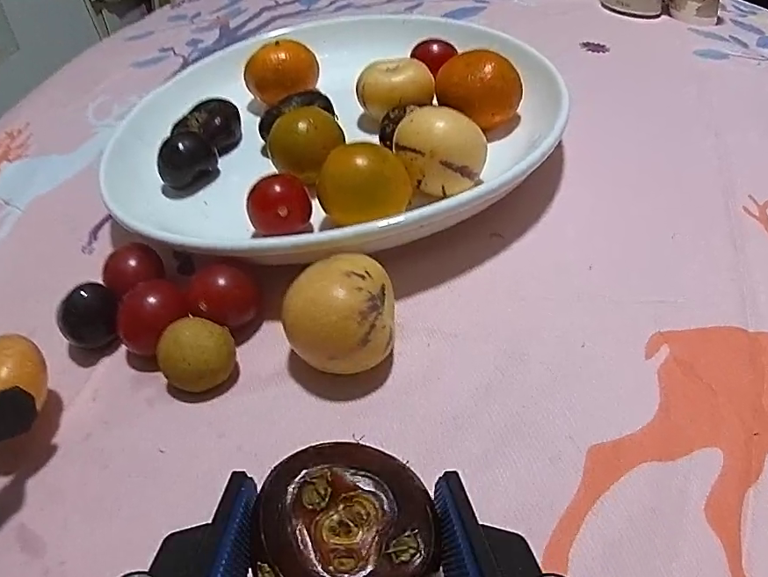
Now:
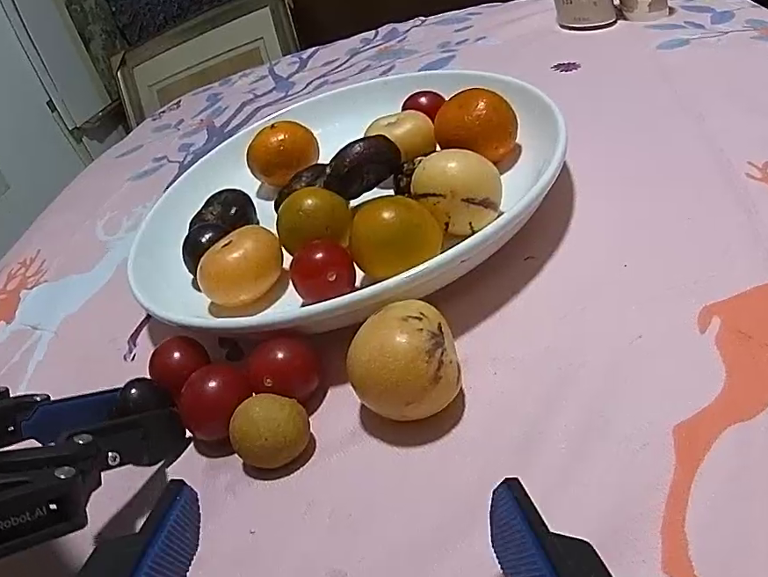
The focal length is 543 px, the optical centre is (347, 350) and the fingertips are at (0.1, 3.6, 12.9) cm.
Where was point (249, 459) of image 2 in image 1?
[171, 379]
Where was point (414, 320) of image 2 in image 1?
[357, 277]
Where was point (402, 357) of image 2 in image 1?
[335, 313]
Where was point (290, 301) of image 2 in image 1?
[245, 228]
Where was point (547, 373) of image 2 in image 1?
[480, 357]
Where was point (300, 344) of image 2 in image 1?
[243, 274]
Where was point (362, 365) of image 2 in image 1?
[295, 311]
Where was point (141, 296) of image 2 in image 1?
[106, 196]
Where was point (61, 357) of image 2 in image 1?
[23, 238]
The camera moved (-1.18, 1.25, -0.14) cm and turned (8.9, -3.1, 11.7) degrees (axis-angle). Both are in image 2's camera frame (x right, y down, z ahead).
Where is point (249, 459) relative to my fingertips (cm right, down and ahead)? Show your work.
In image 1: (171, 379)
Lens distortion: small
With the camera's turn undone = (171, 379) rotated by (-8.9, 3.1, -11.7) degrees = (217, 496)
Disparity in y = 496 − 459 = 37 px
Pixels from centre = 496 − 350 = 146 px
Depth = (focal length × move down − pixels from centre × move ahead) ÷ disparity = (543 × 1.25 − 146 × (-0.14)) ÷ 37 = (678.75 − (-20.44)) ÷ 37 = 699.19 ÷ 37 = 18.9 cm
Right of the camera = (x − centre x) × depth ÷ focal length = (249 − 347) × 18.9 ÷ 543 = -3.4 cm
Down from the camera = (y − centre y) × depth ÷ focal length = (459 − 350) × 18.9 ÷ 543 = 3.8 cm
Offset = (right, down, depth) − fingertips = (-3.4, 3.8, 18.9) − (0.1, 3.6, 12.9) = (-3.5, 0.2, 6.0) cm
Between the fingers? no
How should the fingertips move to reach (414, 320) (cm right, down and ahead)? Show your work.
In image 1: (357, 277)
Lens distortion: small
With the camera's turn undone = (357, 277) rotated by (-8.9, 3.1, -11.7) degrees = (380, 358)
Disparity in y = 358 − 320 = 38 px
Pixels from centre = 358 − 350 = 8 px
Depth = (focal length × move down − pixels from centre × move ahead) ÷ disparity = (543 × 1.25 − 8 × (-0.14)) ÷ 38 = (678.75 − (-1.12)) ÷ 38 = 679.87 ÷ 38 = 17.9 cm
Right of the camera = (x − centre x) × depth ÷ focal length = (414 − 347) × 17.9 ÷ 543 = 2.2 cm
Down from the camera = (y − centre y) × depth ÷ focal length = (320 − 350) × 17.9 ÷ 543 = -1.0 cm
Offset = (right, down, depth) − fingertips = (2.2, -1.0, 17.9) − (0.1, 3.6, 12.9) = (2.1, -4.6, 5.0) cm
Between the fingers? no
